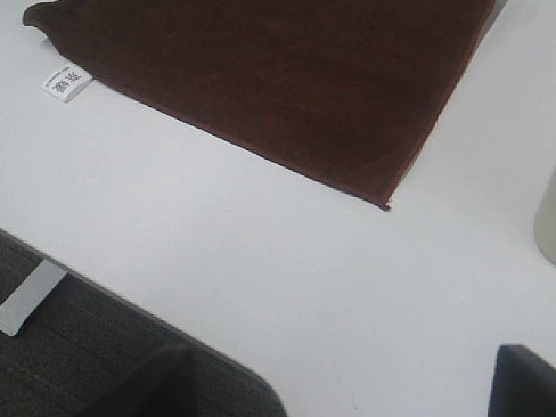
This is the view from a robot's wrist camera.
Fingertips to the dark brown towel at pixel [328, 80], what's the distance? 38 centimeters from the fingertips.
